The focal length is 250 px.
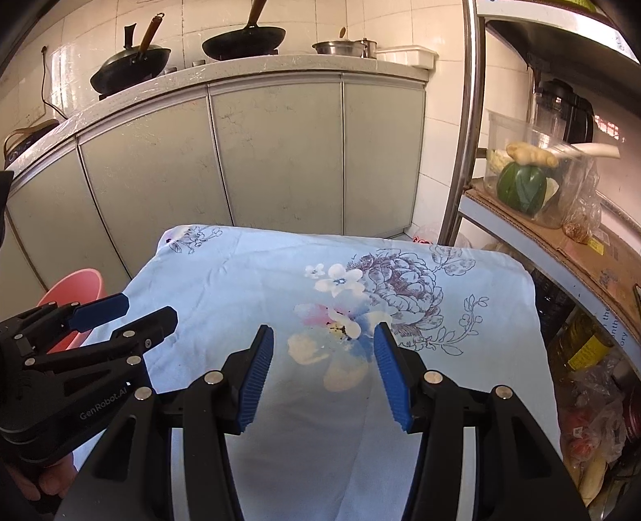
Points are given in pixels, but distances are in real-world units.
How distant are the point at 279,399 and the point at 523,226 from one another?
41.3 cm

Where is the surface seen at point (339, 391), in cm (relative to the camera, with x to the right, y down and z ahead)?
(1.5, 10.4, 18.0)

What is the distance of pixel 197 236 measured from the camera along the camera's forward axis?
13.51 inches

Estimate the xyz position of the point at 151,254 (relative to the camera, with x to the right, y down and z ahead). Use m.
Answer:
(-0.522, -0.021, 0.653)

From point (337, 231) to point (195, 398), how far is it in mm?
910

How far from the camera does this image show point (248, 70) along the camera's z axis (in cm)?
49.0

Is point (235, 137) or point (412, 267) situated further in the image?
point (235, 137)

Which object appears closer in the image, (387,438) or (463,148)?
(387,438)

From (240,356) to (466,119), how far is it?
1.521ft

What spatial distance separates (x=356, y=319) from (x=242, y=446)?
0.154m

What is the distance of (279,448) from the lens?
0.468 feet

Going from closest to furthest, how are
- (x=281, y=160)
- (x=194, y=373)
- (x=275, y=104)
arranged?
(x=194, y=373)
(x=275, y=104)
(x=281, y=160)

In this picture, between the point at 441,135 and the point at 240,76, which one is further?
the point at 441,135

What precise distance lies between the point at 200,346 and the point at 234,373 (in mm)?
162

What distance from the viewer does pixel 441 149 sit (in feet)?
2.688

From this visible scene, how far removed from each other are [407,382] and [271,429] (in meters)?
0.135

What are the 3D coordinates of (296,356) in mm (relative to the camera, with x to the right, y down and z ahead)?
(-21, 83, 207)

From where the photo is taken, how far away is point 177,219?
64.3 centimetres

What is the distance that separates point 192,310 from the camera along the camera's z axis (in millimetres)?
246

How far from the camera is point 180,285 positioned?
10.86 inches

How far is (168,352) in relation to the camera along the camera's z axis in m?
0.203

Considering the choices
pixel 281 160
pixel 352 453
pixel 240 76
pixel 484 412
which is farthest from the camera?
pixel 281 160

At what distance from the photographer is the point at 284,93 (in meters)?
0.580
